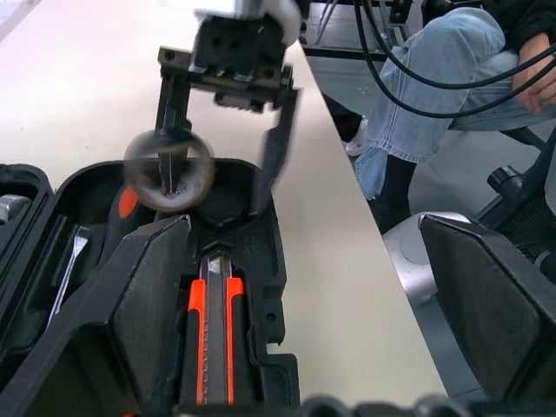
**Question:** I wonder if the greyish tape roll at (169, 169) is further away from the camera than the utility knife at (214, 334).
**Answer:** yes

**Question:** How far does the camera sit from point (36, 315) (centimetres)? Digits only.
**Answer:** 17.2

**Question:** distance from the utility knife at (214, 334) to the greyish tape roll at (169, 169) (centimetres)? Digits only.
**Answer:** 9.8

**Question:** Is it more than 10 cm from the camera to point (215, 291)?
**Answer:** yes

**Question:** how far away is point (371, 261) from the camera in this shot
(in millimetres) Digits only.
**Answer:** 223

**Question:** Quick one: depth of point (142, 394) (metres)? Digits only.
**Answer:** 0.069

